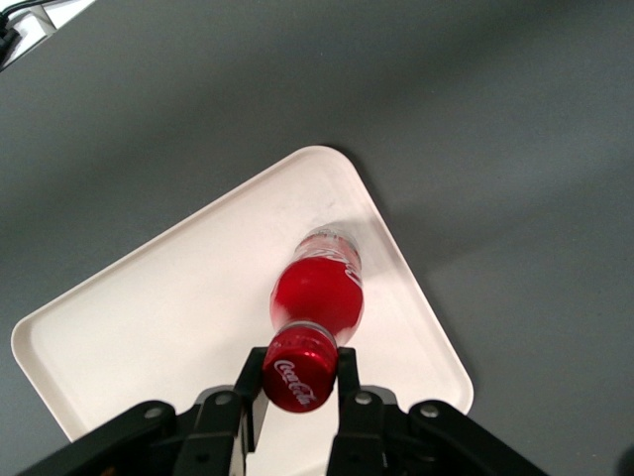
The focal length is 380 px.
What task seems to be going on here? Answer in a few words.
Handling a bottle with a gripper

Let me know the depth of the tray at x=167, y=307.
Maybe 34.1 cm.

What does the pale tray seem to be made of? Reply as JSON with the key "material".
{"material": "plastic"}

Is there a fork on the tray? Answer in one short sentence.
No, there is no fork on the tray.

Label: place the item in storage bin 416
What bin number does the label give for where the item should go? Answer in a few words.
Storage bin 416

